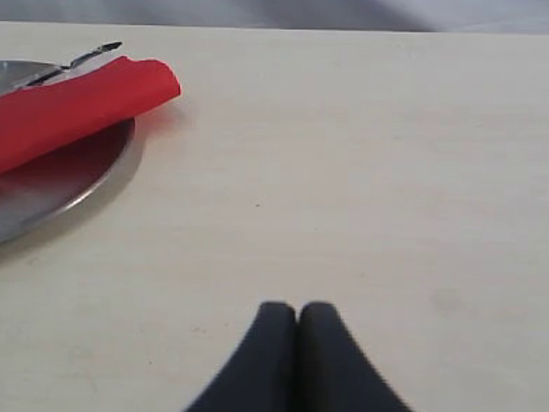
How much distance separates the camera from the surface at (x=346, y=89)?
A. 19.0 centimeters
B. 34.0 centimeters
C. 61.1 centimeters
C
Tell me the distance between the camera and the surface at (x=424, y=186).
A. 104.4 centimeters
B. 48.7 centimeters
B
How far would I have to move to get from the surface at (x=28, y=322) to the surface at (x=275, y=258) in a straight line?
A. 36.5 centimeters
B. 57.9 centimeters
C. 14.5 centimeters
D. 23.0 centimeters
C
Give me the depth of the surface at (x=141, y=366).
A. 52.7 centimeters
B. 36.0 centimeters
B
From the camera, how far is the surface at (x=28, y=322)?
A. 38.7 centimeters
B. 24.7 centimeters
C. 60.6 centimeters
A
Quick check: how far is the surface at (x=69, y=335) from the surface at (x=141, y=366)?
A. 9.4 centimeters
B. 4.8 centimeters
B
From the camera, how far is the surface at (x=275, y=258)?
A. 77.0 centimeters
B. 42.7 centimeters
B
